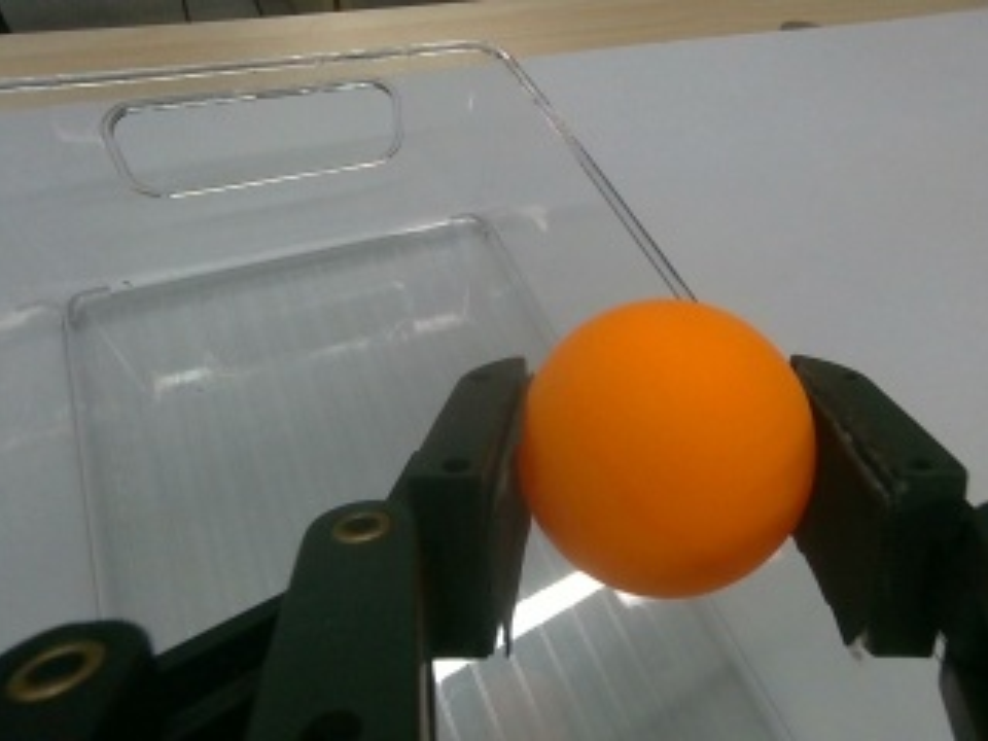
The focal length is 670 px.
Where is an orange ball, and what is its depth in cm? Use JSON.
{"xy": [668, 439], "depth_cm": 7.1}
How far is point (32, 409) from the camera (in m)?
0.206
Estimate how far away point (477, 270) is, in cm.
27.0
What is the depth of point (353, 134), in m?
0.306
